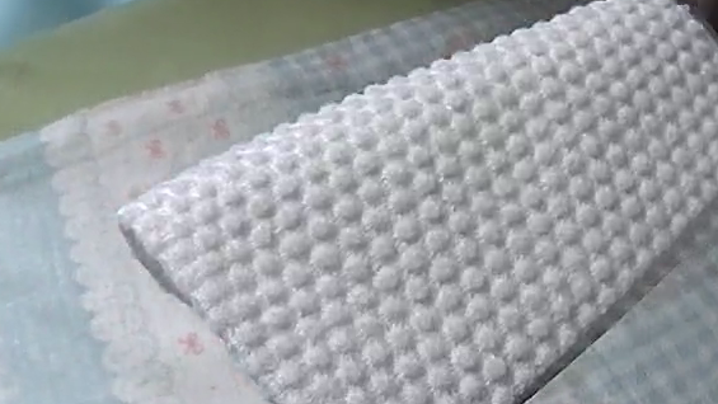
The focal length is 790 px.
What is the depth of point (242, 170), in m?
0.10
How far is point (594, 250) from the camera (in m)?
0.11
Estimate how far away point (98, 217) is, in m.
0.50
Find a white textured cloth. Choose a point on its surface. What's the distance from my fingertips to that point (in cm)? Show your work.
Where the fingertips would meet: pixel (413, 369), depth ≈ 13.1 cm
White textured cloth: pixel (402, 257), depth ≈ 10.0 cm
Ahead = object depth − fingertip depth = 10.0 − 13.1 = -3.1 cm
Right of the fingertips ≈ -0.1 cm
Down from the fingertips ≈ -2.3 cm
Distance = √(ahead² + right² + down²) = √((-3.1)² + (-0.1)² + (-2.3)²) = 3.9 cm
